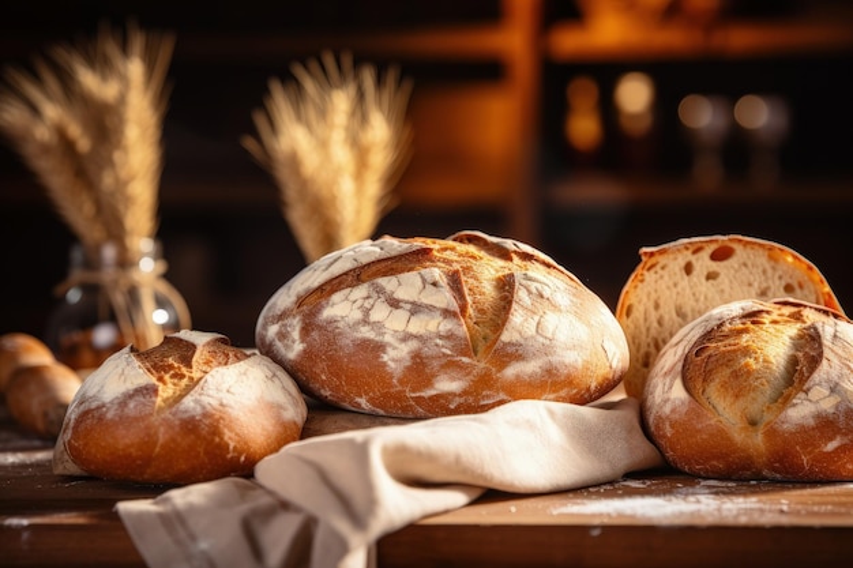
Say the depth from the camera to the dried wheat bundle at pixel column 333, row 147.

About 1.513 m.

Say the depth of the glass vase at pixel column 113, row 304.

About 1.413 m.

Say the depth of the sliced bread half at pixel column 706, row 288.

About 1.157 m.

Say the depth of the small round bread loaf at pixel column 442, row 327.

About 1.043 m.

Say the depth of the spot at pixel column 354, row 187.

About 1.528 m.

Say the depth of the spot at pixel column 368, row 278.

About 1.082 m.

